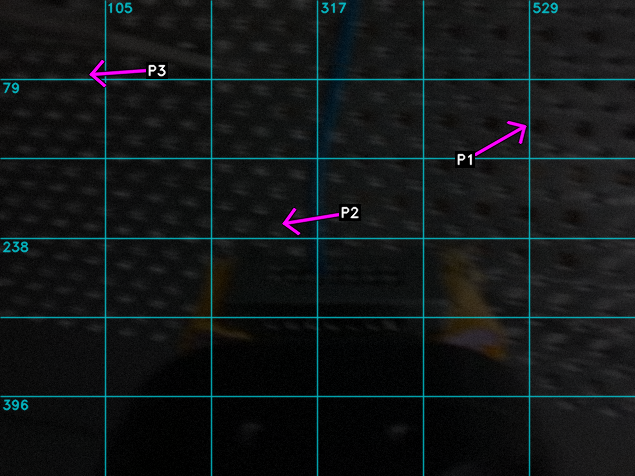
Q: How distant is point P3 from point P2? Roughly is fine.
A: 5 inches
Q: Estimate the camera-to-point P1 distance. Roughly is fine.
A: 11 inches
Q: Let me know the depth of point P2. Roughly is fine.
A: 12 inches
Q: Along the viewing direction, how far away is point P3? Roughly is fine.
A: 13 inches
